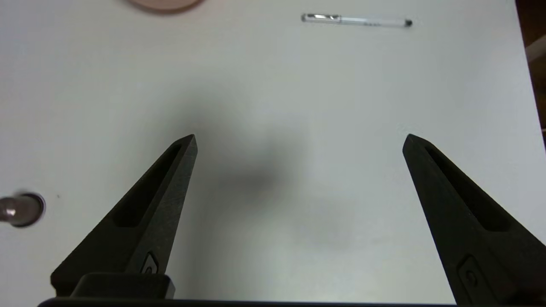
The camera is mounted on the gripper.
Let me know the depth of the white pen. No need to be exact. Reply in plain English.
The white pen sits about 0.37 metres away.
